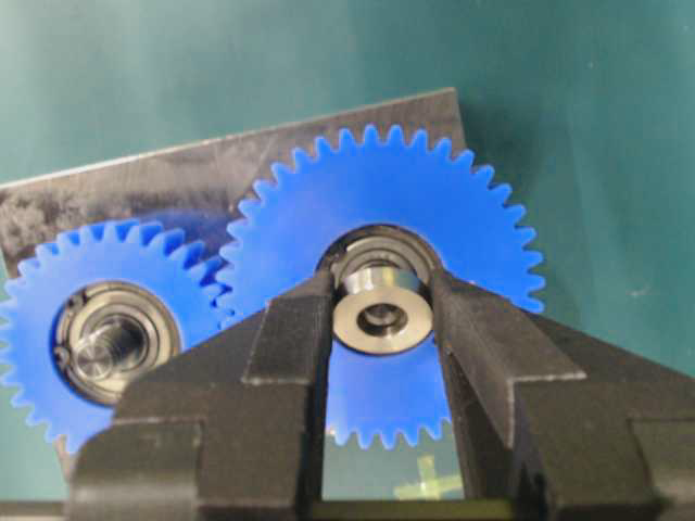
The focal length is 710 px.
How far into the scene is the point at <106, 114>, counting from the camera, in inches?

Around 9.3 in

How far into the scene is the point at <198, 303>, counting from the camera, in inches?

Around 7.1 in

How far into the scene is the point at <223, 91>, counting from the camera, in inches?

Around 9.2 in

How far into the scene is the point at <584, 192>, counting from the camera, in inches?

Around 9.3 in

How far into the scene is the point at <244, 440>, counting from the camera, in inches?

Around 3.2 in

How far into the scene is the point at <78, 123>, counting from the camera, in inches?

Around 9.4 in

